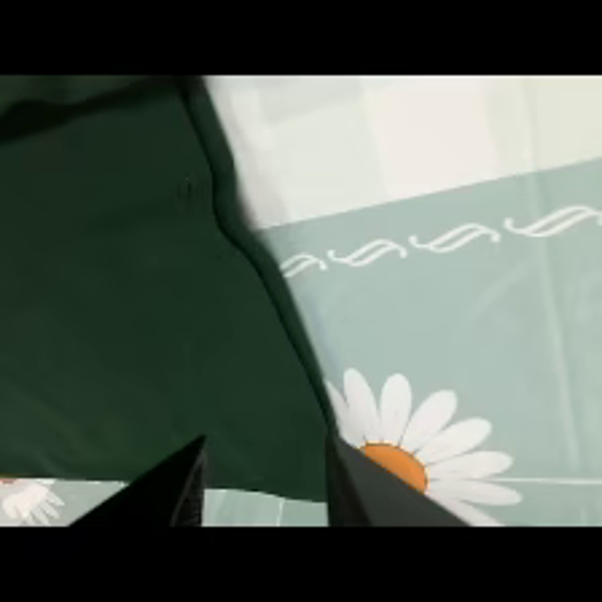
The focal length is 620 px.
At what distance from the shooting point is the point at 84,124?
0.278m

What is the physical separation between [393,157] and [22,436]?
12.89 inches

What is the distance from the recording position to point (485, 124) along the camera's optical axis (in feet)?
0.695

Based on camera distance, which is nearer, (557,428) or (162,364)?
(557,428)

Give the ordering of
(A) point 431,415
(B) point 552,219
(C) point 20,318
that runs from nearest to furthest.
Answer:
(B) point 552,219 < (A) point 431,415 < (C) point 20,318

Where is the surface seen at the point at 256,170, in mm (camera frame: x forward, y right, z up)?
(256, -2, 69)

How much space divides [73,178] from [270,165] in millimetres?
103

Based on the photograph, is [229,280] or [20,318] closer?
[229,280]

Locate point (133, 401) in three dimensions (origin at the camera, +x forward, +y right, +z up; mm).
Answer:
(366, -76, -39)

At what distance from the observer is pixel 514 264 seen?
23.2cm

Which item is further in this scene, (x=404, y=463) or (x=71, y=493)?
(x=71, y=493)

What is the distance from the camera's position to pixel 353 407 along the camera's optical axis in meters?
0.301

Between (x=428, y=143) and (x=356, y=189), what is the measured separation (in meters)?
0.033

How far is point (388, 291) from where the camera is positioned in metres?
0.260

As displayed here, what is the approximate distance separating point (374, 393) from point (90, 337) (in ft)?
0.540

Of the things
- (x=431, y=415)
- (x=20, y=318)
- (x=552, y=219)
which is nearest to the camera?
(x=552, y=219)

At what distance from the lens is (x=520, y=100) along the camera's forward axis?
0.203 metres

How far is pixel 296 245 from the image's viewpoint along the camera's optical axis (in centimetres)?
26.7

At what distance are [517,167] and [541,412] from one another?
10.5 centimetres

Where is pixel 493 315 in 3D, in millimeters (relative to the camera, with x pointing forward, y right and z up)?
(247, 93, 8)

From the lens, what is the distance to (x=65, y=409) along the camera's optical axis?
397 mm

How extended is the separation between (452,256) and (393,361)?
0.191ft

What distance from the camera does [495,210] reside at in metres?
0.225
